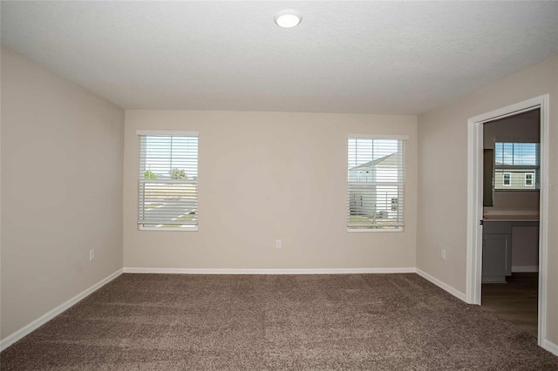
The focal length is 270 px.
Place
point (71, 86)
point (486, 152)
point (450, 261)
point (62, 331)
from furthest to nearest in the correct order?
point (486, 152) → point (450, 261) → point (71, 86) → point (62, 331)

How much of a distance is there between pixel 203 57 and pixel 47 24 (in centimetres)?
108

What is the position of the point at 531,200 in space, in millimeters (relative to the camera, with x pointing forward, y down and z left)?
(4410, 249, -4124)

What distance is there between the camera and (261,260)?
4.16m

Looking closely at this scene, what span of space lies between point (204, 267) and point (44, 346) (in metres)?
2.04

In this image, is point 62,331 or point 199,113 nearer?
point 62,331

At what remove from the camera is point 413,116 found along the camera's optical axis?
4.29 metres

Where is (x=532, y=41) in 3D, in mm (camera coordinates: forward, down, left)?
(2051, -1096, -1924)

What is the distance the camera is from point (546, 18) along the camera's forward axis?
5.86 feet

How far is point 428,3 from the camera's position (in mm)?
1656

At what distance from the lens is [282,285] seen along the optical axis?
3674 mm

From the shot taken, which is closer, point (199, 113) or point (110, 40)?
point (110, 40)

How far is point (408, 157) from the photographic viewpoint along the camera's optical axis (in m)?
4.30

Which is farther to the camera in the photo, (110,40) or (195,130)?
(195,130)

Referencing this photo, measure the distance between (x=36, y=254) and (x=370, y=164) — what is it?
427 centimetres

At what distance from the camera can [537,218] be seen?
3783mm

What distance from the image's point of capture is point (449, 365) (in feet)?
6.81

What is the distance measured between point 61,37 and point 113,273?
121 inches

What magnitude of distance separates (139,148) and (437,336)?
439 centimetres

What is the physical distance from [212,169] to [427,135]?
329 cm

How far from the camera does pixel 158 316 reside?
2.78 meters

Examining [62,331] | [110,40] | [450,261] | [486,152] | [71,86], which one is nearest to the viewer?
[110,40]

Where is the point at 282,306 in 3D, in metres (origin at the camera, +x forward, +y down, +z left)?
(3.03, 1.36, -0.04)
